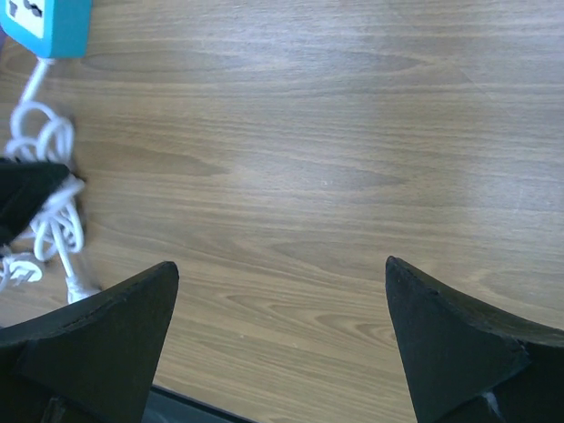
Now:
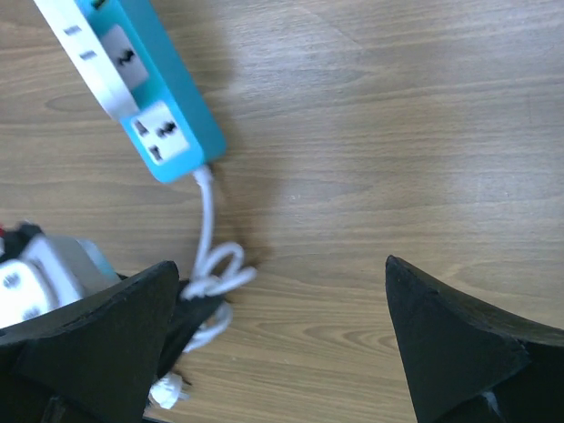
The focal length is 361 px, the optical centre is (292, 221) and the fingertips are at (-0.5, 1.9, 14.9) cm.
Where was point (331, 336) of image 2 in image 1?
[343, 325]
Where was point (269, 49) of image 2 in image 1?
[321, 26]
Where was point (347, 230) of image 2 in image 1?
[376, 222]
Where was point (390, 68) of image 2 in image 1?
[447, 60]
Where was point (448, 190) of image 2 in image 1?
[487, 193]
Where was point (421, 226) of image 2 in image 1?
[453, 227]
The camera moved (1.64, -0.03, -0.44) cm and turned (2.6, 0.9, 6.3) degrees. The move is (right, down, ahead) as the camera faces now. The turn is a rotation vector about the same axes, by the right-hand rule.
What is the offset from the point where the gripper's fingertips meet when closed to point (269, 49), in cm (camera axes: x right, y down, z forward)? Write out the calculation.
In image 1: (321, 26)
Lens distortion: small
Without the rotation = (321, 26) rotated by (-2.6, -0.9, -6.3) degrees = (295, 45)
Shift in x = 295 - 269 = 26 px
Pixels from centre = 295 - 292 = 3 px
Depth = (focal length · move right - pixels from centre · move ahead) / shift = (361 · 1.64 - 3 · (-0.44)) / 26 = (592.04 - (-1.32)) / 26 = 593.36 / 26 = 22.8 cm
Right of the camera = (x - centre x) · depth / focal length = (269 - 292) · 22.8 / 361 = -1.5 cm
Down from the camera = (y - centre y) · depth / focal length = (49 - 221) · 22.8 / 361 = -10.9 cm
Offset = (right, down, depth) - fingertips = (-1.5, -10.9, 22.8) - (-0.5, 1.9, 14.9) = (-1.0, -12.8, 7.9) cm
Between the fingers? no
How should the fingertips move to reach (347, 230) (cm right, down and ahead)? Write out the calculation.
In image 1: (376, 222)
Lens distortion: small
Without the rotation = (376, 222) rotated by (-2.6, -0.9, -6.3) degrees = (371, 229)
Shift in x = 371 - 347 = 24 px
Pixels from centre = 371 - 292 = 79 px
Depth = (focal length · move right - pixels from centre · move ahead) / shift = (361 · 1.64 - 79 · (-0.44)) / 24 = (592.04 - (-34.76)) / 24 = 626.8 / 24 = 26.1 cm
Right of the camera = (x - centre x) · depth / focal length = (347 - 292) · 26.1 / 361 = 4.0 cm
Down from the camera = (y - centre y) · depth / focal length = (230 - 221) · 26.1 / 361 = 0.7 cm
Offset = (right, down, depth) - fingertips = (4.0, 0.7, 26.1) - (-0.5, 1.9, 14.9) = (4.5, -1.2, 11.2) cm
Between the fingers? no
